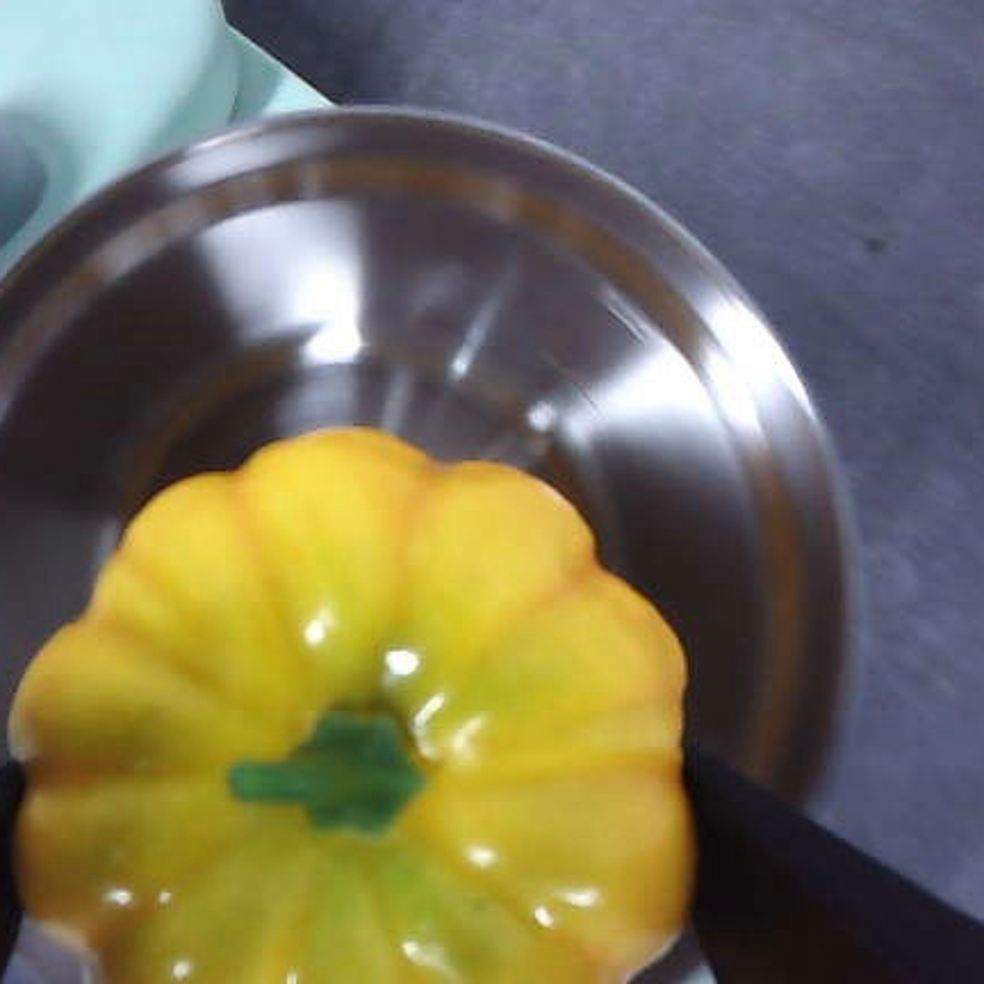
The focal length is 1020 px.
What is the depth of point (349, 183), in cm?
17.2
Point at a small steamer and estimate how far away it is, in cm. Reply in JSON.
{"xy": [358, 411], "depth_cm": 20.3}
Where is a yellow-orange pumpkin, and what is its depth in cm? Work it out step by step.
Location: (356, 755)
Opposite edges: (30, 775), (678, 748)
Apparent span = √((678 - 30)² + (775 - 748)²) = 649 px
Real span ≈ 6.7 cm
Depth = focal length · real span / apparent span = 1020 · 6.7 / 649 = 10.5 cm
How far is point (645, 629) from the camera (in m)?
0.108
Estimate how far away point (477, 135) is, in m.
0.163
